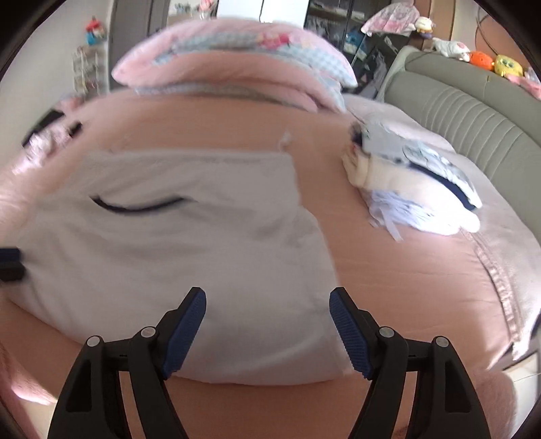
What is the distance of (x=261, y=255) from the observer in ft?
0.553

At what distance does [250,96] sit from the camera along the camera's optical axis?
1.644ft

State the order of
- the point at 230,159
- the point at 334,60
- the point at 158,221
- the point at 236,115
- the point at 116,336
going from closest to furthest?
1. the point at 116,336
2. the point at 158,221
3. the point at 230,159
4. the point at 236,115
5. the point at 334,60

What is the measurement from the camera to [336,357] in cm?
12.1

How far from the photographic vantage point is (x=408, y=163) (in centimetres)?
20.1

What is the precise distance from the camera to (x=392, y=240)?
0.654ft

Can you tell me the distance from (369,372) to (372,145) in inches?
9.19

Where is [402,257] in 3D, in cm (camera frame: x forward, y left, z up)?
(18.5, -13.5, -2.6)

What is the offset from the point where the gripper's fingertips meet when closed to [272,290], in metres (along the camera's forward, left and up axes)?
(0.020, 0.001, -0.005)

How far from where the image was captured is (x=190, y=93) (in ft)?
1.748

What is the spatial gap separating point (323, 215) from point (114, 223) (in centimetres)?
22.1

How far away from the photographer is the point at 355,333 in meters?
0.077

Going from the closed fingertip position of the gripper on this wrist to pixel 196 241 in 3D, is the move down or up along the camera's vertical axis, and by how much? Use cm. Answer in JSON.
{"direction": "up", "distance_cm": 2.9}

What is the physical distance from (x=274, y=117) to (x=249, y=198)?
0.946 feet

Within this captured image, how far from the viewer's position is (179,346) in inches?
2.78

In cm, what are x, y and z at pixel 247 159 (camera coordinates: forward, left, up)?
(26.2, 3.3, 9.7)

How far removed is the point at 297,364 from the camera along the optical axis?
0.399ft

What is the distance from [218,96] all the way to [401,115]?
64.7 centimetres

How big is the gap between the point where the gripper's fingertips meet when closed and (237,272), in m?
0.038

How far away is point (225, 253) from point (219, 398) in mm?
111

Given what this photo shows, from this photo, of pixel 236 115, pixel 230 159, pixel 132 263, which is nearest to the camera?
pixel 132 263

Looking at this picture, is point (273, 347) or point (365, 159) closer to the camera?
point (273, 347)

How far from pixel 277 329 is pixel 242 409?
0.208ft

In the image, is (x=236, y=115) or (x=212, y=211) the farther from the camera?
(x=236, y=115)

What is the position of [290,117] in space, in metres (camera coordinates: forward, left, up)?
(0.412, -0.042, 0.259)

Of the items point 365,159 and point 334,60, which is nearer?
point 365,159

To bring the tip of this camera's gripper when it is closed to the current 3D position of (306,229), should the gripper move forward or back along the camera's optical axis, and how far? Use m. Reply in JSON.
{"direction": "forward", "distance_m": 0.062}
